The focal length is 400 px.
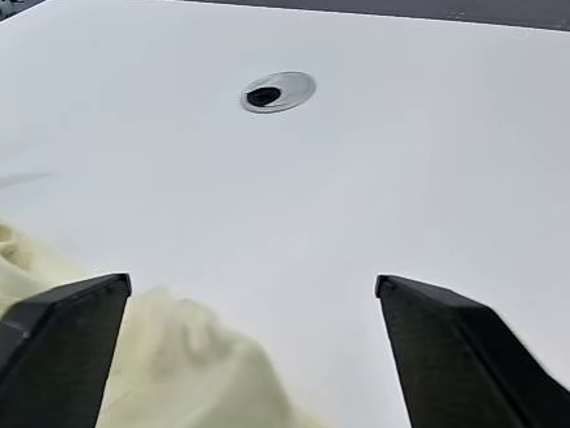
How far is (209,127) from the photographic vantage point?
0.307 metres

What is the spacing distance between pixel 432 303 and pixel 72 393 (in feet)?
0.226

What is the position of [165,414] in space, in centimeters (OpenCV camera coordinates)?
(-4.2, 7.1, 13.1)

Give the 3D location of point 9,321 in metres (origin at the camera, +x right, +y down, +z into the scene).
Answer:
(-0.048, 0.019, 0.065)

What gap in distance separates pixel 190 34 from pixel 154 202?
290 mm

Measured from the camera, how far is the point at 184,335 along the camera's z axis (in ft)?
0.520

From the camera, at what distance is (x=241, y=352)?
0.147 m

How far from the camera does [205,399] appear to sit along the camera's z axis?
0.134 metres

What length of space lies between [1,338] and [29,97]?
1.474 ft

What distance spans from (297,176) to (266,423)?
0.494ft

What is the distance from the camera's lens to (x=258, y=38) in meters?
0.415

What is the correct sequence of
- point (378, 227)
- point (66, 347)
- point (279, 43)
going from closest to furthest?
point (66, 347) → point (378, 227) → point (279, 43)

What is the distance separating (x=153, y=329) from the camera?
0.536ft

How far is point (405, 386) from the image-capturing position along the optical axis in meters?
0.088

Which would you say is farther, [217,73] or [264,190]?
[217,73]

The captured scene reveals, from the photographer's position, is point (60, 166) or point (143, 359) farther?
point (60, 166)

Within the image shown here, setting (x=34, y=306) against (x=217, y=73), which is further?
(x=217, y=73)

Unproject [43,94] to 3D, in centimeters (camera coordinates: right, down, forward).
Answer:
(-25.5, -12.5, 41.9)

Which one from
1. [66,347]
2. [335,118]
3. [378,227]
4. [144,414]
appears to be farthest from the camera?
[335,118]

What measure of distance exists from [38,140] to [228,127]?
17.9cm

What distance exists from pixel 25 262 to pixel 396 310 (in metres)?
0.214

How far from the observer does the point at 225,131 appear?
29.8 centimetres

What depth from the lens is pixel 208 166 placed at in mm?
269
